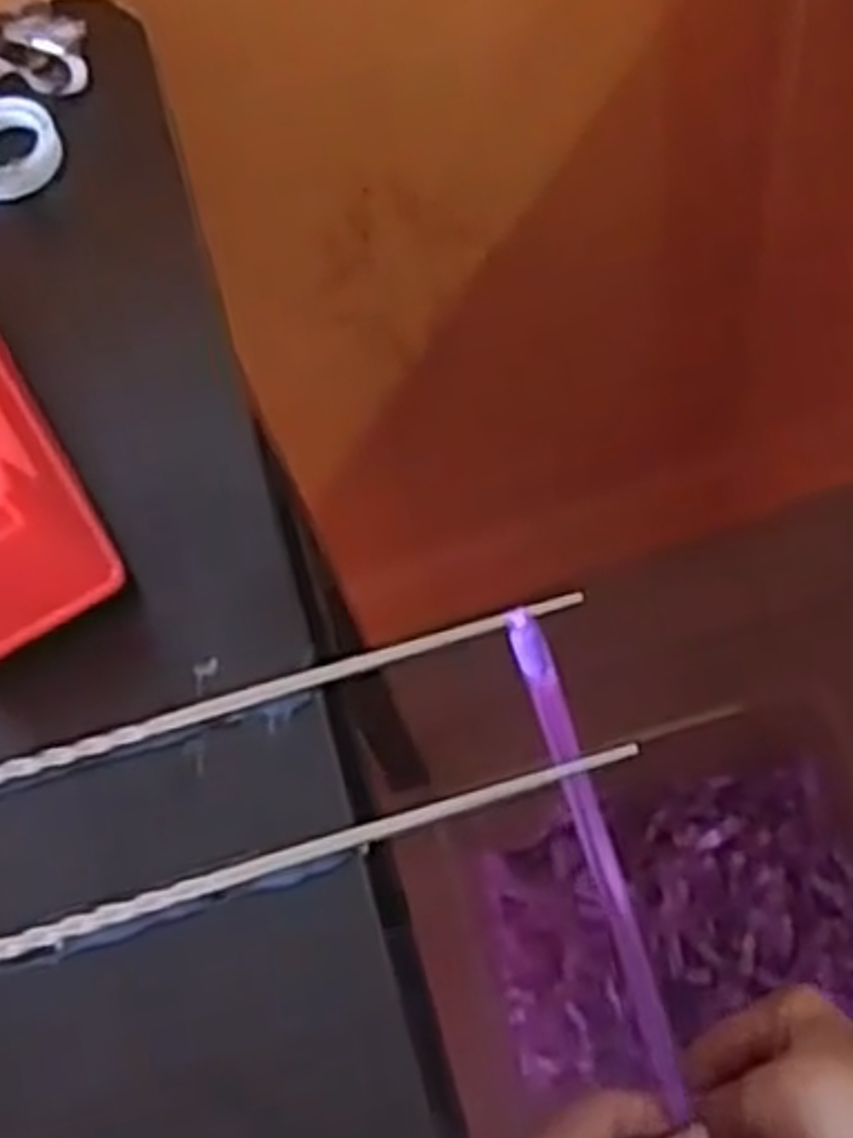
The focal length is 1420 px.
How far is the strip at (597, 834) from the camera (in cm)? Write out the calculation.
Edge pixels: (518, 611), (688, 1119)
Real size ≈ 18.1 cm
Size in pixels = √((688 - 518)² + (1119 - 611)²) = 536 px
Distance from the camera = focal length · real size / size in pixels = 1420 · 18.1 / 536 = 48.0 cm
